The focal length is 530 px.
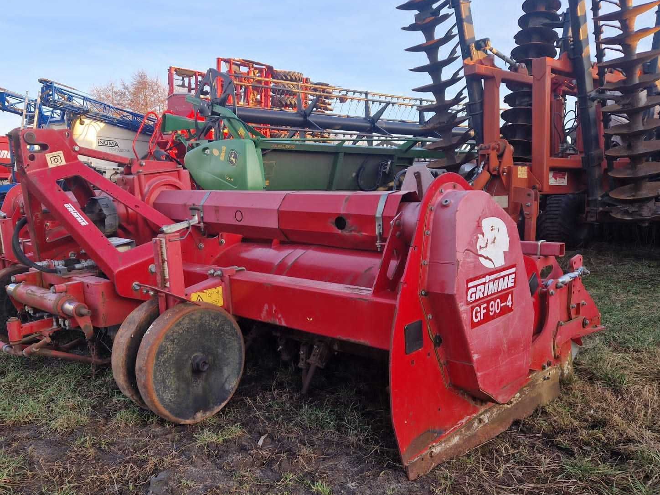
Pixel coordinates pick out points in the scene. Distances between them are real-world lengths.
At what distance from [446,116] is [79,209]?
5052 millimetres

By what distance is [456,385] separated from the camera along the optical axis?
2.41 metres

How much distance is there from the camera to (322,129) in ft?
31.0

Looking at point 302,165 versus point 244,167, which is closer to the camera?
point 244,167

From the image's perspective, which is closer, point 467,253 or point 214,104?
point 467,253

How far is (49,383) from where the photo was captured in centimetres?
322

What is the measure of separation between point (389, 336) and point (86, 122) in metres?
13.9

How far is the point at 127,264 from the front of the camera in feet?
9.72

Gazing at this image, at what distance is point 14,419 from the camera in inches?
108

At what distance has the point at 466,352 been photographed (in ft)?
7.57

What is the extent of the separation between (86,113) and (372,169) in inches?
364

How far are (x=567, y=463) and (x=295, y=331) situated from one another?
1.49 metres

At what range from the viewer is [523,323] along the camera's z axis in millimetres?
2615

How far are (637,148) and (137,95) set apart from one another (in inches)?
1528

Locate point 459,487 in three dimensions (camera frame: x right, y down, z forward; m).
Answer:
(0.53, 0.99, 2.22)

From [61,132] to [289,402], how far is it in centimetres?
232

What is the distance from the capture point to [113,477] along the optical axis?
2.22 m

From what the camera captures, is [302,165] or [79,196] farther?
[302,165]

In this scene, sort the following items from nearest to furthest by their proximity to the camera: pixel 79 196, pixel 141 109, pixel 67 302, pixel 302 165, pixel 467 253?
pixel 467 253 < pixel 67 302 < pixel 79 196 < pixel 302 165 < pixel 141 109

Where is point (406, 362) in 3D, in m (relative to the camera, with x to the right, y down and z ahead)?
(0.31, 0.47, 2.20)

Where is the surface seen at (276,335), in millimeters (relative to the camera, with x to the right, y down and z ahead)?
(-332, 546, 3245)

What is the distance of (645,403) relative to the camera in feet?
9.71

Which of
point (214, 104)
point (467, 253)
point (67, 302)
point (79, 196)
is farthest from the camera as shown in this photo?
point (214, 104)
